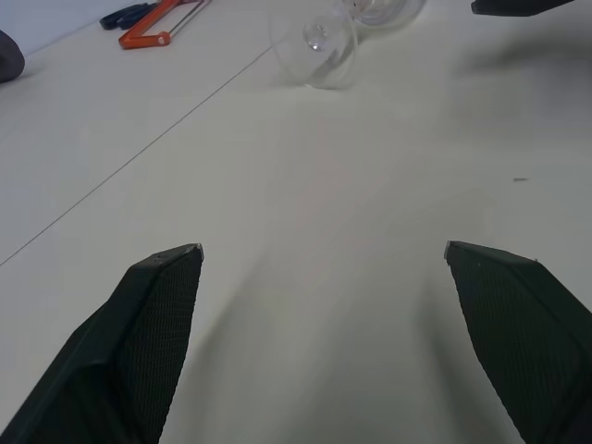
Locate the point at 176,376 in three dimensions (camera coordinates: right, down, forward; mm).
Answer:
(-27, 34, 81)

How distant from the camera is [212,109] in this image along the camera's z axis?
0.870 feet

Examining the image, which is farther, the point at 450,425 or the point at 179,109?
the point at 179,109

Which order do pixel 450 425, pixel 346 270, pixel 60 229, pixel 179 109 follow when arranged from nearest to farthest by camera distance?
pixel 450 425
pixel 346 270
pixel 60 229
pixel 179 109

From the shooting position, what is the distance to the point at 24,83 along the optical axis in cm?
40.3

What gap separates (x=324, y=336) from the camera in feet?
0.420

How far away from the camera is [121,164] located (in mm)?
238

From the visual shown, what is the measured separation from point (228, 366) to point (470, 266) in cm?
8.6

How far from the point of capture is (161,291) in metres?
0.074

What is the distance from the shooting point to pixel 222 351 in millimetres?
131

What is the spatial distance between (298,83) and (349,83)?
0.125 feet

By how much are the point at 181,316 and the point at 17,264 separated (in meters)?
0.158

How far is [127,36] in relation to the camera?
41.4 cm

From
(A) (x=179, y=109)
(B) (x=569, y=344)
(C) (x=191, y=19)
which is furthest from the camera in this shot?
(C) (x=191, y=19)

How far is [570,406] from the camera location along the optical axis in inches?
2.34

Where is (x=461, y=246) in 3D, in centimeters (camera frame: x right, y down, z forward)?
(4.5, 0.6, 9.8)

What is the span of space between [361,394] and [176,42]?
1.345 feet

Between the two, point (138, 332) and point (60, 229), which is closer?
point (138, 332)

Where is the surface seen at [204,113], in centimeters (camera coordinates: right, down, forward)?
(-6.6, -8.0, 26.3)

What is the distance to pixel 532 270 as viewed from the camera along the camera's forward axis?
0.074 m

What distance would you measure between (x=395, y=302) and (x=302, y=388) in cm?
4.3

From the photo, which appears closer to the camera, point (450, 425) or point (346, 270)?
point (450, 425)
